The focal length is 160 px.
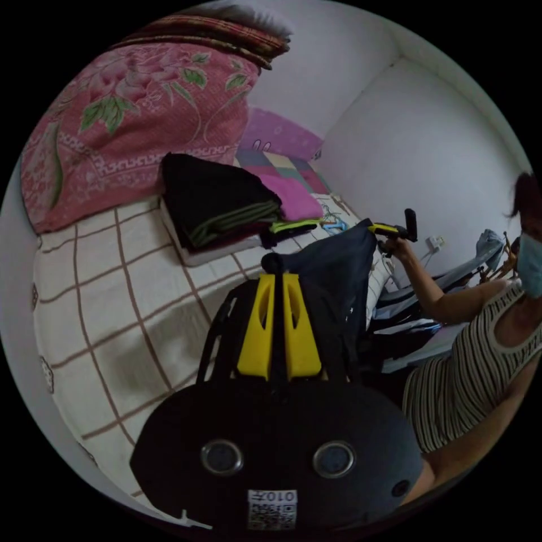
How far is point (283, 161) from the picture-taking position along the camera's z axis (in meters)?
1.274

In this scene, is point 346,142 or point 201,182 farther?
point 346,142

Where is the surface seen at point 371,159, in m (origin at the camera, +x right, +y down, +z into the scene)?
(0.930, -1.119, 1.103)

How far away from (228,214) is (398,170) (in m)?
1.594

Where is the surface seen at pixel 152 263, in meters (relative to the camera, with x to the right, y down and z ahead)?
(-0.386, -0.039, 0.413)

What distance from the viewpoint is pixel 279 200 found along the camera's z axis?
1.696 ft

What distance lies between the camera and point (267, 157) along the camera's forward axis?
3.884ft

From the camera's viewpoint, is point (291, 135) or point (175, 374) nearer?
point (175, 374)

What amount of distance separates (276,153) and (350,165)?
29.79 inches

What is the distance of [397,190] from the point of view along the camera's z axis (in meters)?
1.056

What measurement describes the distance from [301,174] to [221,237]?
1.310 m

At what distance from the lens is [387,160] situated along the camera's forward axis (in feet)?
3.296

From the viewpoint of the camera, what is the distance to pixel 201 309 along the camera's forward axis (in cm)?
42.3

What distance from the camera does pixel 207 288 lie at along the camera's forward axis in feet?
1.519

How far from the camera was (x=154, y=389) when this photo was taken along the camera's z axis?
10.19 inches

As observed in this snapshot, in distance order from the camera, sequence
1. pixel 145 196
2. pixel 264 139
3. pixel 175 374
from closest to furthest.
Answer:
pixel 175 374
pixel 145 196
pixel 264 139

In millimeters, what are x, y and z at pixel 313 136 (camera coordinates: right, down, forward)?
(393, -1420, 1209)

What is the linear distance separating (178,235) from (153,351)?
1.048ft

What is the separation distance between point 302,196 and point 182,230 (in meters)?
0.529

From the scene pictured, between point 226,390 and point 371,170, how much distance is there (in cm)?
180.2

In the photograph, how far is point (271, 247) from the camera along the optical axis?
2.216ft

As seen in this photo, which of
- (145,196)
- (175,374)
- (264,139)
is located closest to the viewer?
(175,374)
